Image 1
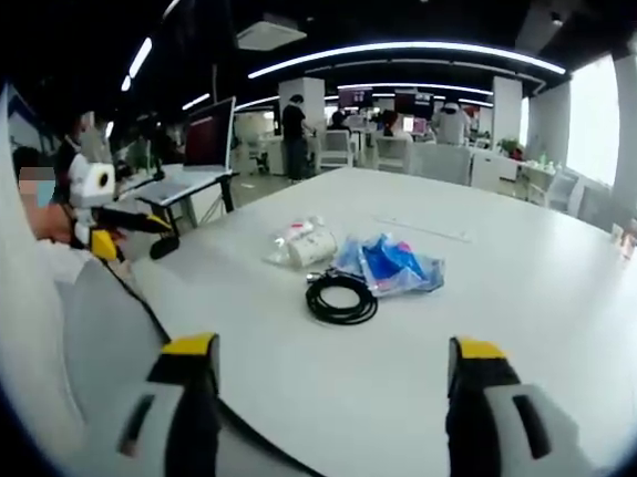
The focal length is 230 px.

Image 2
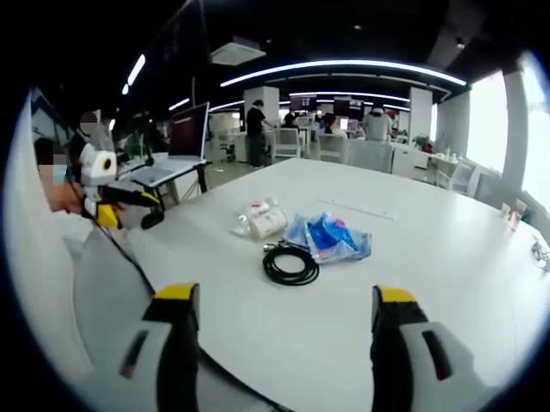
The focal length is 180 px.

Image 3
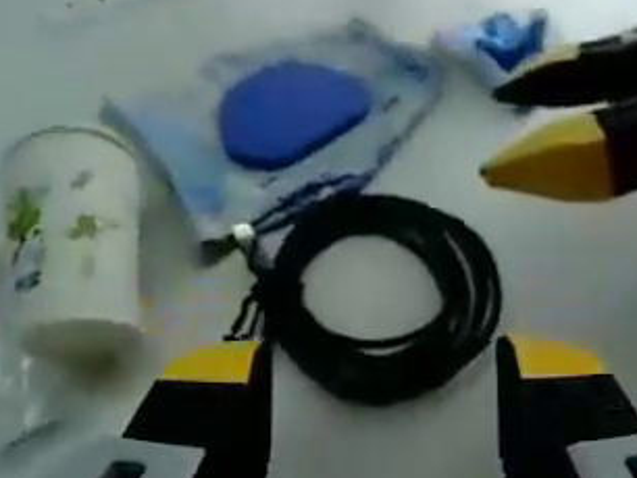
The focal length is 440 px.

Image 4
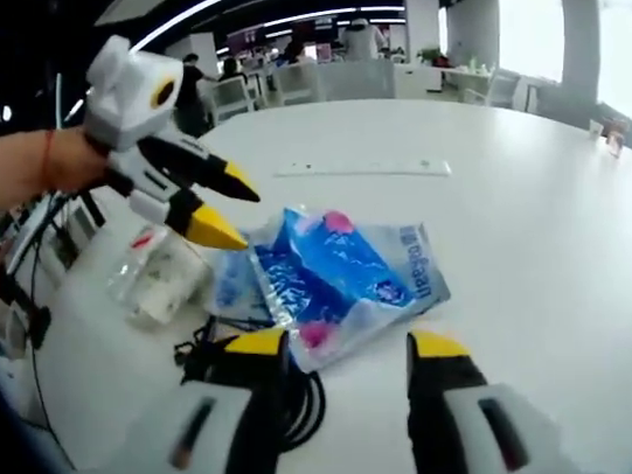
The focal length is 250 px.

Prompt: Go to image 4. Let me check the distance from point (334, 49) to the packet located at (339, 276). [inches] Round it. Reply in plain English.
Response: Measured point to point, point (334, 49) and the packet located at (339, 276) are 130 in apart.

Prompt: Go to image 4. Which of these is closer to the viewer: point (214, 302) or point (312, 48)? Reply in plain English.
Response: Between point (214, 302) and point (312, 48), the one closer to the camera is point (214, 302).

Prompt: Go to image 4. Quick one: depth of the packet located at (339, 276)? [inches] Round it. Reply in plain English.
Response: The range from the camera to the packet located at (339, 276) is 7 in.

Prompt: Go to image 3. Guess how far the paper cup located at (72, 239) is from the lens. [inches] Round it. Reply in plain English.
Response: The picture puts the paper cup located at (72, 239) at a depth of 6 in.

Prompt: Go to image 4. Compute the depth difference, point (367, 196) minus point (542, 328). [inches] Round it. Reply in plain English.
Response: Depth-wise, point (367, 196) exceeds point (542, 328) by 7 in.

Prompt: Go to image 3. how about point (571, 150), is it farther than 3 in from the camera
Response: yes

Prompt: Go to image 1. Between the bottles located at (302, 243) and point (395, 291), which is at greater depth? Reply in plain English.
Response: Between the bottles located at (302, 243) and point (395, 291), the one lying at greater depth is the bottles located at (302, 243).

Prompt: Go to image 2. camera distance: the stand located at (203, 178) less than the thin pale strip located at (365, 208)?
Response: no

